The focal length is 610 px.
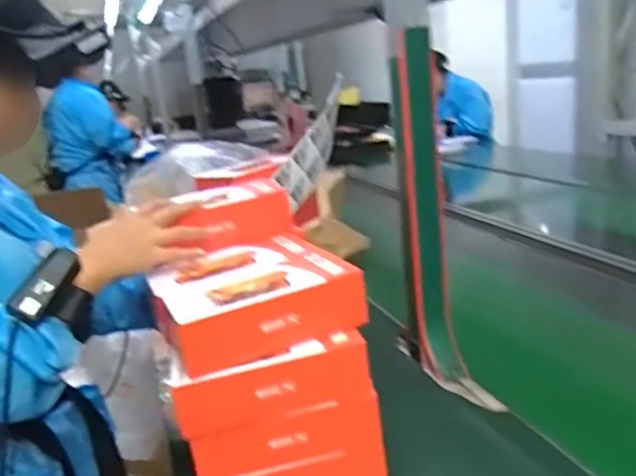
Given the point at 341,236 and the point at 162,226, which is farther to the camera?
the point at 341,236

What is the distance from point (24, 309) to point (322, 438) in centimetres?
29.9

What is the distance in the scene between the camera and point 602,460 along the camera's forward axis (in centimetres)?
177.2

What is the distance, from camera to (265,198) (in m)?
0.739

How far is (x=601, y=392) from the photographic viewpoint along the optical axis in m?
1.834

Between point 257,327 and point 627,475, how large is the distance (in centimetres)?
157.5

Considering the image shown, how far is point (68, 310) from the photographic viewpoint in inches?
23.24

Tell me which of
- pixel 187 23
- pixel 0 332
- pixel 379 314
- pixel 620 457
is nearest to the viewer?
pixel 0 332

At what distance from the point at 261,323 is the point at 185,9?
2191mm

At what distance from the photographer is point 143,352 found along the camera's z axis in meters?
1.046

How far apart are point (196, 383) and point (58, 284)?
0.152 meters

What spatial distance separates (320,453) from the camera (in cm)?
60.0

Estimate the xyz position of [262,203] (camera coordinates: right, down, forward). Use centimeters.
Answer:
(-6.6, -4.2, 73.8)

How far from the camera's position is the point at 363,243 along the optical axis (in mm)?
1333

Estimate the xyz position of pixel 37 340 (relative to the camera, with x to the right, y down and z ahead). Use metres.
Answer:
(-0.249, 0.091, 0.542)

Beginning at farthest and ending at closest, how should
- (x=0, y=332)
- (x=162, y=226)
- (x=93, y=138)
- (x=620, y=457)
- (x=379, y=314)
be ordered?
(x=93, y=138) > (x=620, y=457) > (x=379, y=314) > (x=162, y=226) > (x=0, y=332)

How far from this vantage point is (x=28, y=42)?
1.964 ft

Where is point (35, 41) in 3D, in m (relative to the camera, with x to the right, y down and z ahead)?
(-0.280, -0.195, 0.606)

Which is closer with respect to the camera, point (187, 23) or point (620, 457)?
point (620, 457)

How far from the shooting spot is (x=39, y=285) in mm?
534

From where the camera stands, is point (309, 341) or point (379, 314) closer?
point (309, 341)

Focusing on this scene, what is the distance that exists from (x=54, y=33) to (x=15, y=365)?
33.9cm

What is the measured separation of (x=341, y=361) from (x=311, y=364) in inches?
1.18
